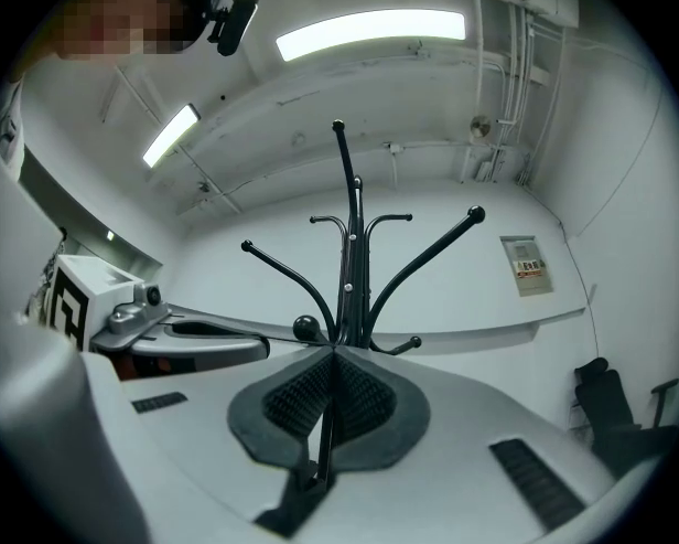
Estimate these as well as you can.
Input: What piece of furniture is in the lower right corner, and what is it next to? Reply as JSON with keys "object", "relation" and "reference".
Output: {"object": "black chair", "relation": "next to", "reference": "white wall"}
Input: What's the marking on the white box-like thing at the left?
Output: a bold black square-edged pattern
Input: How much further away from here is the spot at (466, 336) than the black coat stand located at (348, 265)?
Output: 0.76 meters.
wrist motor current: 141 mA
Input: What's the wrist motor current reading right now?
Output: The wrist motor current is 141 mA.
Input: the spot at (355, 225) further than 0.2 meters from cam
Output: Yes.
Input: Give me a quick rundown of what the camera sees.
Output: It's a fisheye view of a white-walled room with bright ceiling lights and exposed pipes. A black stand with curved, ball-tipped arms rises in the middle, behind the grey and black gripper in the foreground. There's a black chair at the right and a person, face blurred out, at the upper left.
